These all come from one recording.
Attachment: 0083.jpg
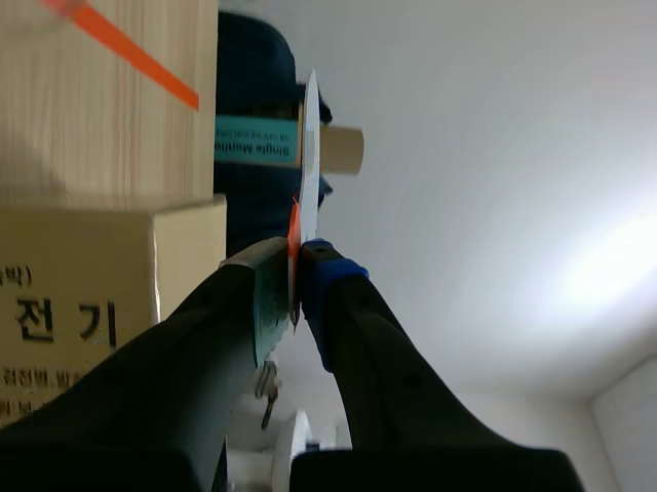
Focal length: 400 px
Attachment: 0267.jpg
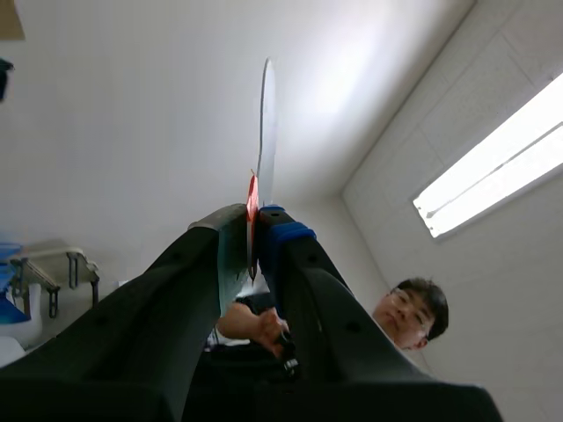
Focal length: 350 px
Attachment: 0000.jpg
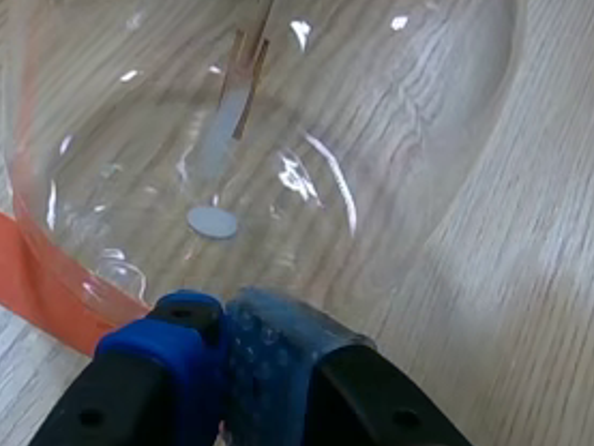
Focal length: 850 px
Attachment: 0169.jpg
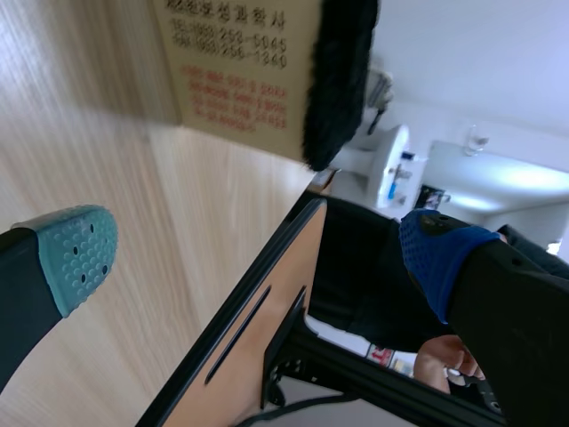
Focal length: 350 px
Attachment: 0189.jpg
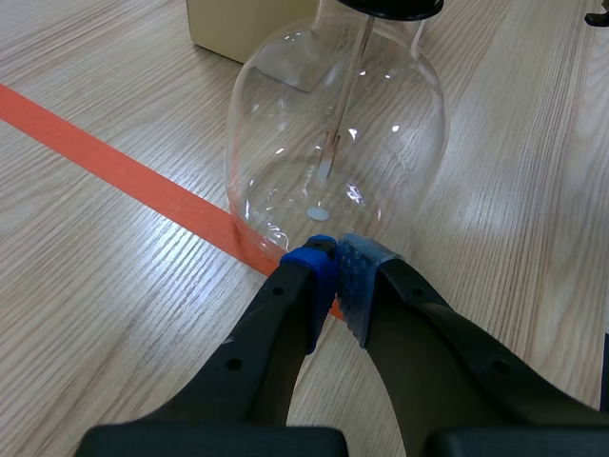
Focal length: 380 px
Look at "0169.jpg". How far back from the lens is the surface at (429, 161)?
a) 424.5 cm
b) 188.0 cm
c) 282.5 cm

c

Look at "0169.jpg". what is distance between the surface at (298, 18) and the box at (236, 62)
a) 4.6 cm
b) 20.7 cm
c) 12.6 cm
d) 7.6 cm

a

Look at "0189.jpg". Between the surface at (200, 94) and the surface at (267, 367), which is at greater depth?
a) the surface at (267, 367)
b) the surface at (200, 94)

b

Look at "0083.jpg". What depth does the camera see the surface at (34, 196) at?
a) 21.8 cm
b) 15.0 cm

a

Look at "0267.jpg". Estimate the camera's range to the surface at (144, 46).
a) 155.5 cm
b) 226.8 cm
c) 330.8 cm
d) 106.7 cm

d

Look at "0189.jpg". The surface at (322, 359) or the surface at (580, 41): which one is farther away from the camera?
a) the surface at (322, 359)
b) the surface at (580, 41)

b

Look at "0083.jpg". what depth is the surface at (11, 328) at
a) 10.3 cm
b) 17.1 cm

b

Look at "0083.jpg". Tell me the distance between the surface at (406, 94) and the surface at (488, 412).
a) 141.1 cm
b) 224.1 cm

b

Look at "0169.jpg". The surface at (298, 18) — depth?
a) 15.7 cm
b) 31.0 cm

a

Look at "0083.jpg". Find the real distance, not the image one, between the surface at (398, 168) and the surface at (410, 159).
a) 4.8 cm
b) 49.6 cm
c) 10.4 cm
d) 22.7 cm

a

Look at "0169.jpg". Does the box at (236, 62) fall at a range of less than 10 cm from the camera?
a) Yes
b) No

b

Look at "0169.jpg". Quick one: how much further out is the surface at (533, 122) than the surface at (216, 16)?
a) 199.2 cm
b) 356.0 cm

a

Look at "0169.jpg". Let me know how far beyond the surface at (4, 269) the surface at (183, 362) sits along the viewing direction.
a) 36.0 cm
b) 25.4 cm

a

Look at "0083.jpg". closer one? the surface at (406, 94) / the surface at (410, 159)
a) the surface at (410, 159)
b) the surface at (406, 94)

b

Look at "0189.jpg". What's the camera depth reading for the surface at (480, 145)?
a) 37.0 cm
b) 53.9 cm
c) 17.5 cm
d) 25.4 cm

d

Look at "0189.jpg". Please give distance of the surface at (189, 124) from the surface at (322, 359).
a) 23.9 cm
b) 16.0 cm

b

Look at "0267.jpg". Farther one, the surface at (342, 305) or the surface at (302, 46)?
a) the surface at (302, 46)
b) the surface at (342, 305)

a

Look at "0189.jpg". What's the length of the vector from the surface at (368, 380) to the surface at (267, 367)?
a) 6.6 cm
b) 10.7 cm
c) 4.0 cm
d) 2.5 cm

b

